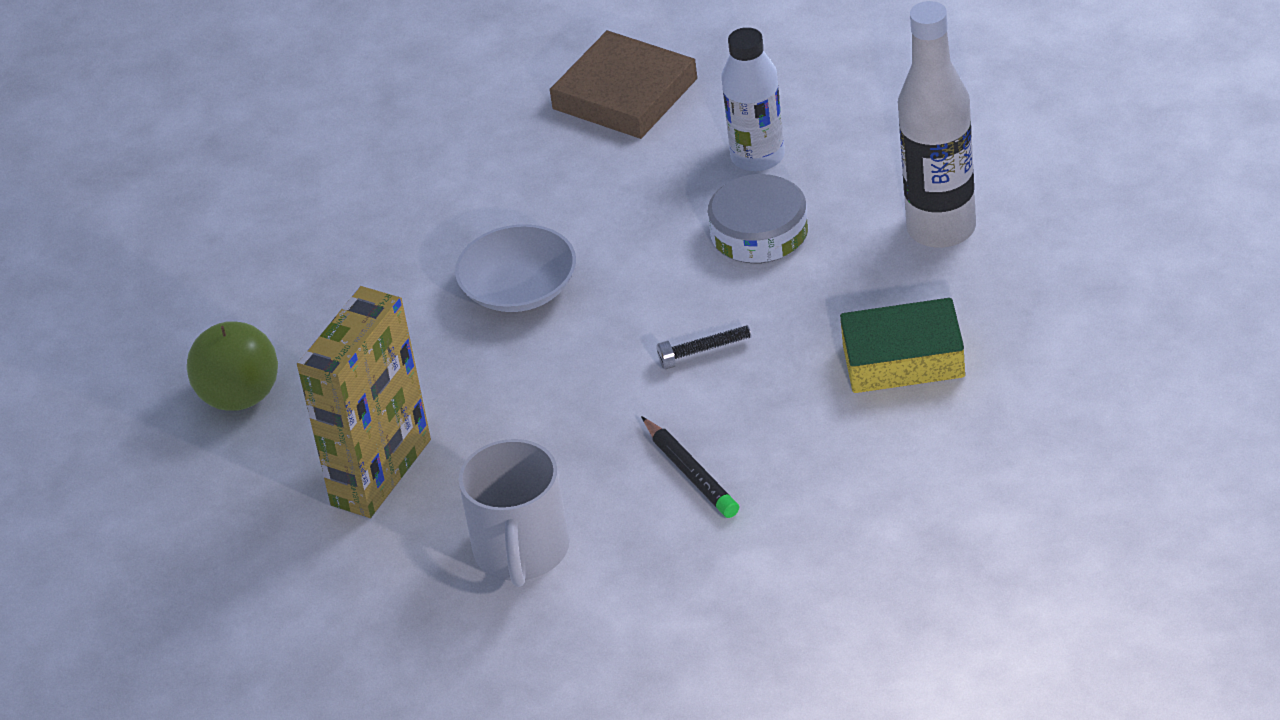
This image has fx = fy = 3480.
Query: camera to the box at <364, 401> distance pls
A. 22.1 m B. 2.7 m C. 11.0 m D. 5.5 m
Result: B.
Query: Estimate the camera's range to the bottle at <935, 137>.
A. 1.6 m B. 9.0 m C. 5.1 m D. 2.9 m
Result: D.
Query: Checking: how far is the marker at <692, 469> from my camera right now?
A. 2.8 m B. 5.4 m C. 1.4 m
Result: A.
